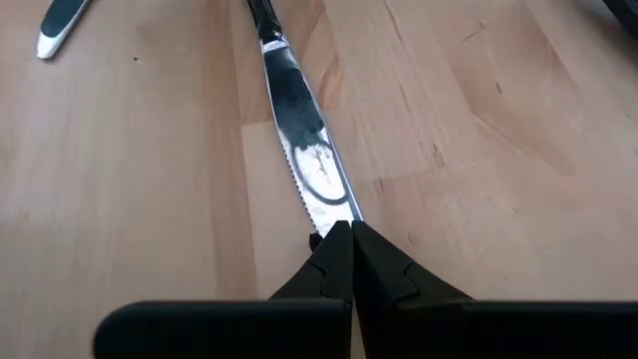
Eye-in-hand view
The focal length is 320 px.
Q1. From the camera, how far is the small silver table knife @ (300,150)?
A1. 132 millimeters

Q2. Could you estimate how far pixel (610,68) is from the camera?
A2. 139 millimeters

Q3. Compute the depth of pixel (234,77) in camera coordinates.
A3. 153 millimeters

Q4. How much distance separates the camera from pixel (252,270)?
A4. 119 millimeters

Q5. So how far is pixel (610,68) from the small silver table knife @ (300,150)?
A5. 140 millimeters

Q6. What's the distance from my viewpoint to pixel (38,262)?
A6. 126 millimeters

